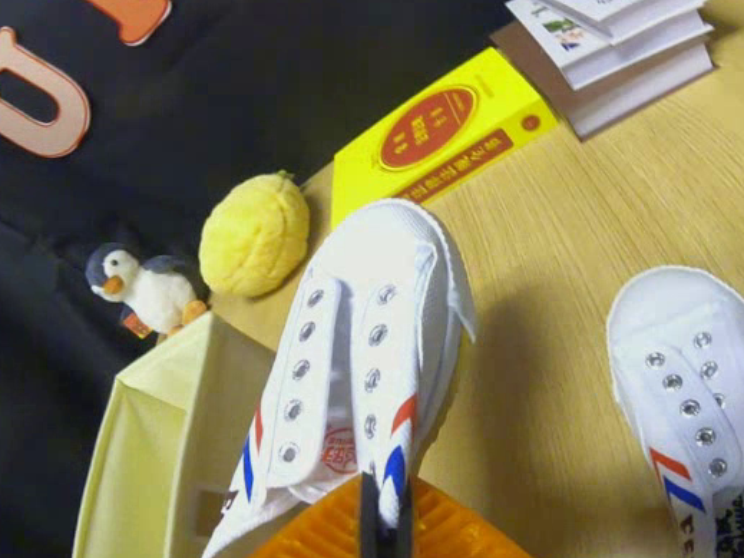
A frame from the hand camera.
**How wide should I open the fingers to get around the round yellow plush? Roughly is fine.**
13 cm

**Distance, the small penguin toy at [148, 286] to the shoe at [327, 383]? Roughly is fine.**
64 cm

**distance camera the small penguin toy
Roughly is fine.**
69 cm

